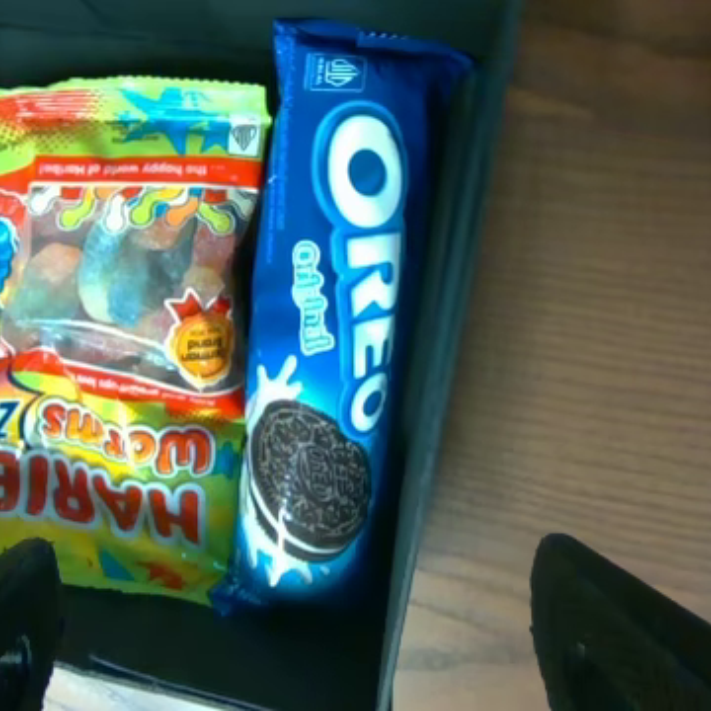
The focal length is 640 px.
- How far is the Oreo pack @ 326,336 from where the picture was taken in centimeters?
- 18 cm
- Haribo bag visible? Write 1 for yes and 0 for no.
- 1
